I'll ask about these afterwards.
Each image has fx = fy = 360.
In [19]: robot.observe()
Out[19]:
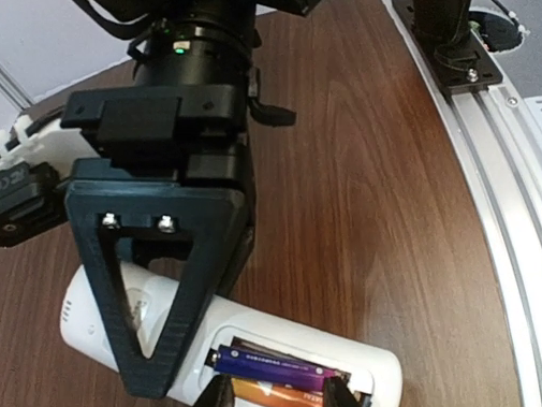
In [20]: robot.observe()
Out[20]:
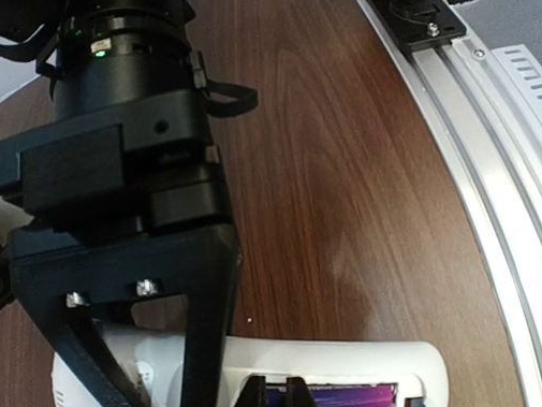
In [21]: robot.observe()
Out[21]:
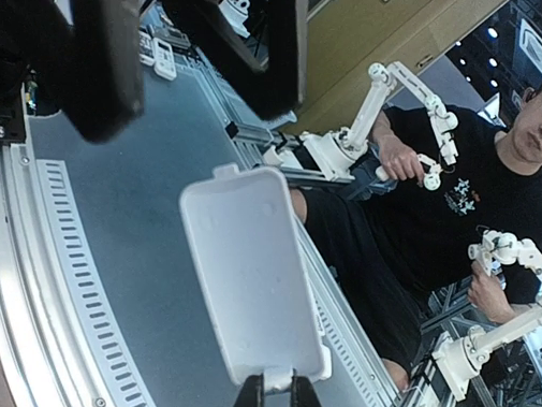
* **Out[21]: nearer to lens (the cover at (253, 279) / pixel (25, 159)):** cover at (253, 279)
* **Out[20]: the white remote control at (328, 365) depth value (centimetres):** 10.7
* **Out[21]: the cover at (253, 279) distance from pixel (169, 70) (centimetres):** 68.1
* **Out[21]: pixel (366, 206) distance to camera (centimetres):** 104.0
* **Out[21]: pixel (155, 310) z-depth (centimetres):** 37.5
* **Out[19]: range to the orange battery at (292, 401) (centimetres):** 11.5
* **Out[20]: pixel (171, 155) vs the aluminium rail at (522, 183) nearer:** pixel (171, 155)
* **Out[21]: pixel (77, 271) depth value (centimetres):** 33.3
